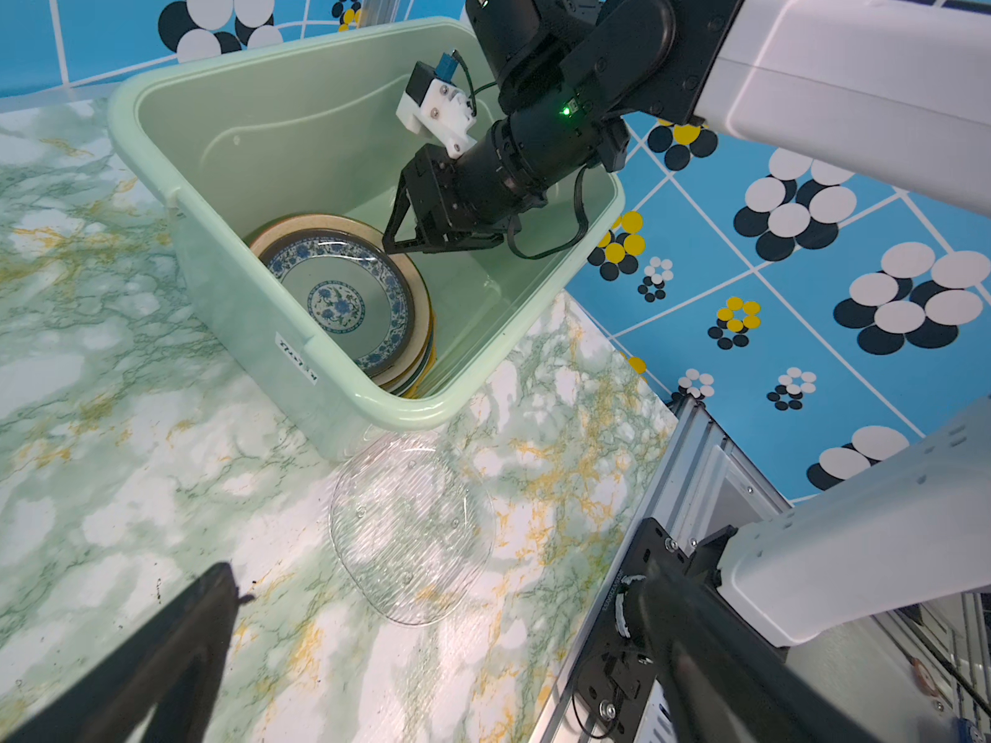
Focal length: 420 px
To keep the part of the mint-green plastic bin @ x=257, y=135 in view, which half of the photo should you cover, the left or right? Right.
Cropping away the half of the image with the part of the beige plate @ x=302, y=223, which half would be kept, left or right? Right.
